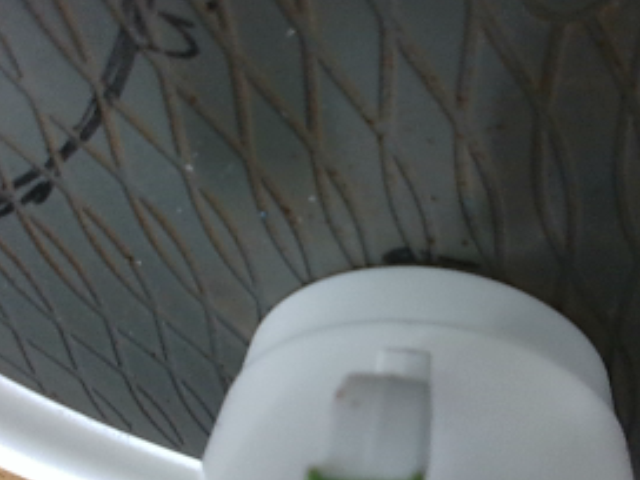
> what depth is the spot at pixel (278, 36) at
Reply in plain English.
Roughly 8.7 centimeters from the viewpoint.
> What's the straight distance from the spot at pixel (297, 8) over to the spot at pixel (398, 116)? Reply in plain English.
Around 1.9 centimeters.
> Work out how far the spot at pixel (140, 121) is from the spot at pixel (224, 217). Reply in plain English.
Roughly 1.9 centimeters.
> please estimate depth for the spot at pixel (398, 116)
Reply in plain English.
9.2 centimeters.
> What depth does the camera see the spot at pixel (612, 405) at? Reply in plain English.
11.3 centimeters or so.
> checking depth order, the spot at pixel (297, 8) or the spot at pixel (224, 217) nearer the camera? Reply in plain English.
That would be the spot at pixel (297, 8).
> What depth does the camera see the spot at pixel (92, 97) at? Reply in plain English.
Somewhere near 9.9 centimeters.
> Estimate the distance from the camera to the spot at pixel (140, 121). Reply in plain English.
Somewhere near 10.0 centimeters.
